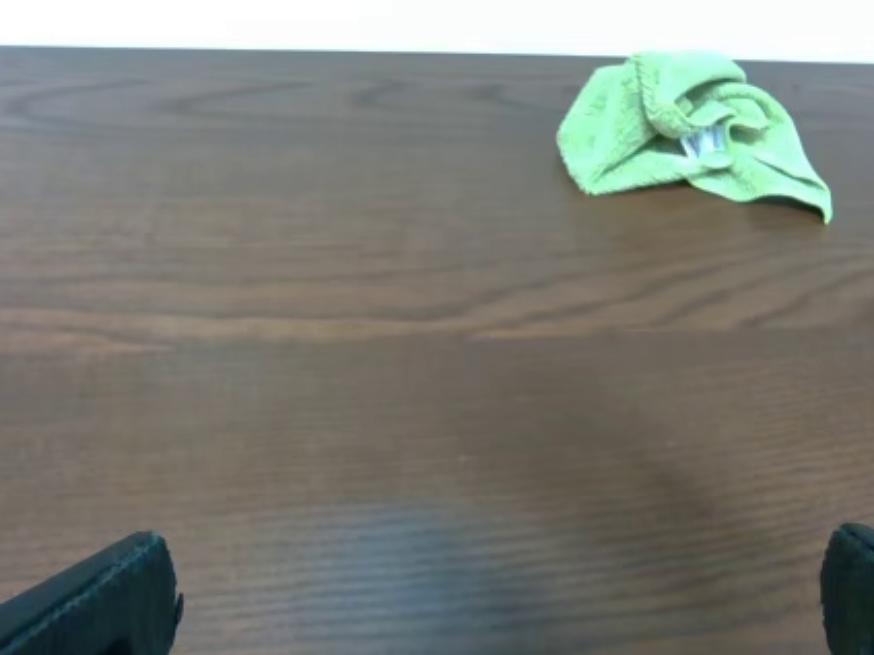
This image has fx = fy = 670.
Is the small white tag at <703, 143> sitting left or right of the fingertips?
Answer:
right
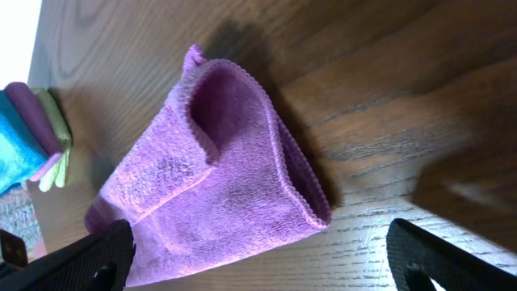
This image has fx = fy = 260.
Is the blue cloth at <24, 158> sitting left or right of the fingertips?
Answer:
left
